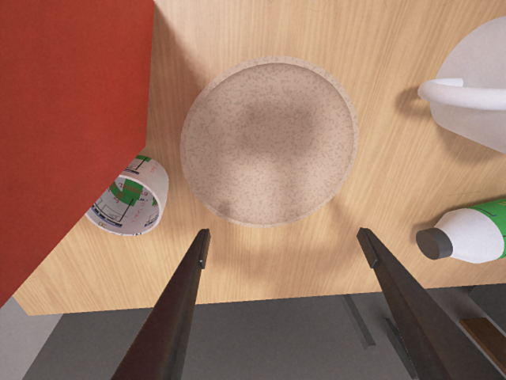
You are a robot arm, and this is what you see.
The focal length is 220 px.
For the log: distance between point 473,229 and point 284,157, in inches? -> 7
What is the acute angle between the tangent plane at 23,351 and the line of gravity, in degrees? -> 0
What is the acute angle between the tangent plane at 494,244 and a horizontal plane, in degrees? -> 27
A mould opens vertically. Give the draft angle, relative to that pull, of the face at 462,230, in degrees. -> 17
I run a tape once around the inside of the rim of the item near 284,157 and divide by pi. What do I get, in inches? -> 5
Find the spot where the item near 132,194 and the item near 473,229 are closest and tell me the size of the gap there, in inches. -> 10
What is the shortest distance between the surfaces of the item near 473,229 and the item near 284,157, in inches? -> 4
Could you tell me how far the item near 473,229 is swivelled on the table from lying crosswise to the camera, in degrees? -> 12
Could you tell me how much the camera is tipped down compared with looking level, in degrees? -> 58
